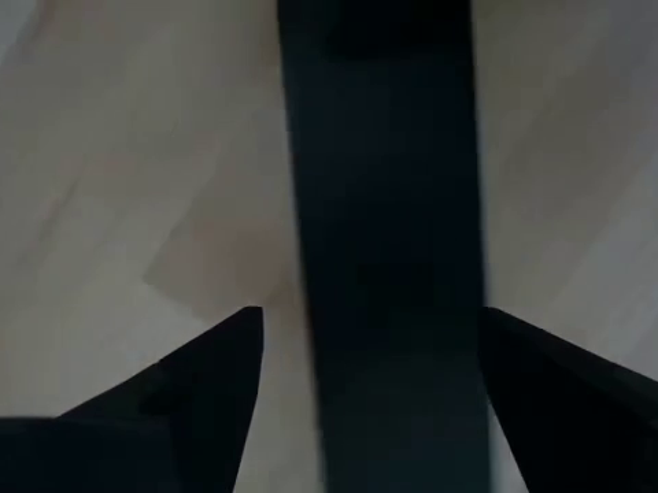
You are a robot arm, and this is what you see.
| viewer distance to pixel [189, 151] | 164 mm |
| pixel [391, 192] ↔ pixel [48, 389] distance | 151 mm |
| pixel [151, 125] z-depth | 163 mm |
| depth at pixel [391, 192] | 164 mm |
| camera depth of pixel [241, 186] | 165 mm |
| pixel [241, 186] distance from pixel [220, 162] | 12 mm |
